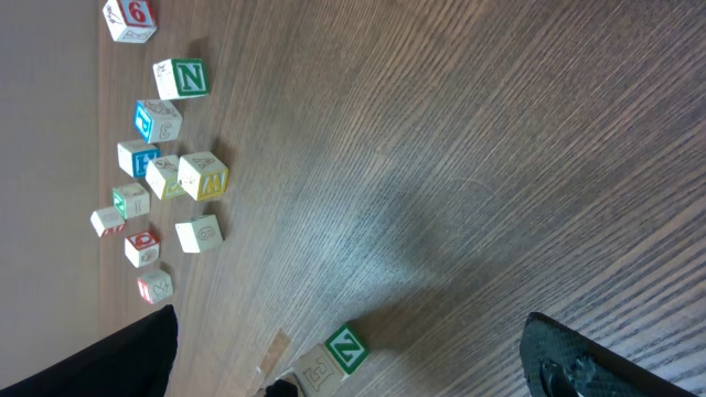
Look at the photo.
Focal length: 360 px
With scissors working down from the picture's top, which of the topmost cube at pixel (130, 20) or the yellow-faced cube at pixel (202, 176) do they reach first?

the topmost cube

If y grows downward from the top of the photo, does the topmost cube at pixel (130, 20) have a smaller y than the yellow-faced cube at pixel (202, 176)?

yes

